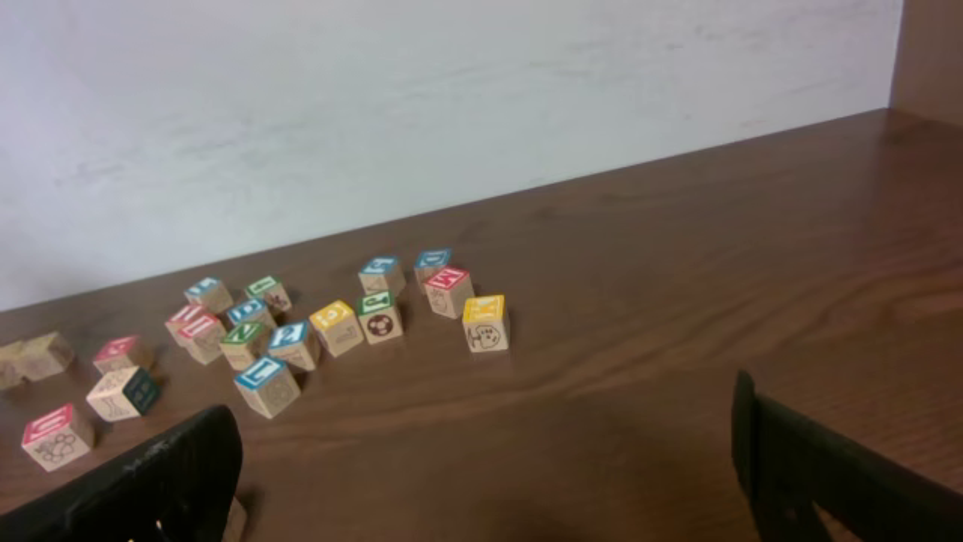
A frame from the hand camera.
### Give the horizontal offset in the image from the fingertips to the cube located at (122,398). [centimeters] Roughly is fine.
left by 28 centimeters

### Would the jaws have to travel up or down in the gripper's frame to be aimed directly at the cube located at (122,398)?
down

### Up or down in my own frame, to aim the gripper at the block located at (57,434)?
down

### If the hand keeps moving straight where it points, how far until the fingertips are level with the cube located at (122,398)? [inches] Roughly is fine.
about 9 inches

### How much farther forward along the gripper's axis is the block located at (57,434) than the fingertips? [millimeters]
about 195 millimeters

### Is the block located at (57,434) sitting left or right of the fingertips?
left

